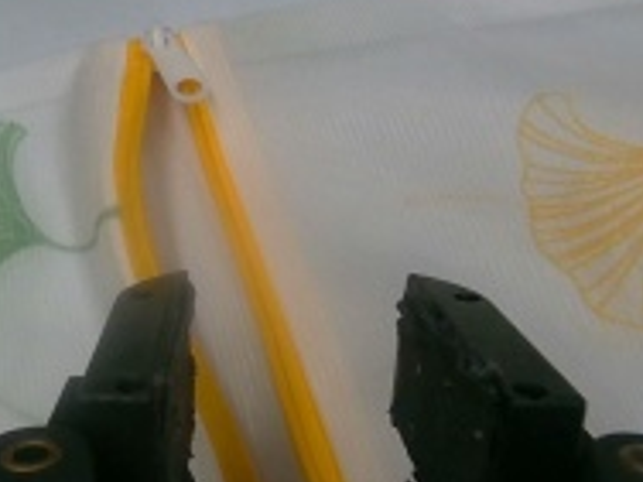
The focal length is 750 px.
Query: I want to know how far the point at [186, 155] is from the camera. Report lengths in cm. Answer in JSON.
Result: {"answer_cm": 16.4}
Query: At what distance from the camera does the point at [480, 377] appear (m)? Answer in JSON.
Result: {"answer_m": 0.080}
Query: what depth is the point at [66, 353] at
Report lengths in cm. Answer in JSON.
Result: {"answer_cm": 13.6}
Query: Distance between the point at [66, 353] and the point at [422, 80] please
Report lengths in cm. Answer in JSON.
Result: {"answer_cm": 10.3}
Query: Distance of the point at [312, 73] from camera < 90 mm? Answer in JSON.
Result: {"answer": false}
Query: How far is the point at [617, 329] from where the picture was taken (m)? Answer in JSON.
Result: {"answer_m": 0.153}
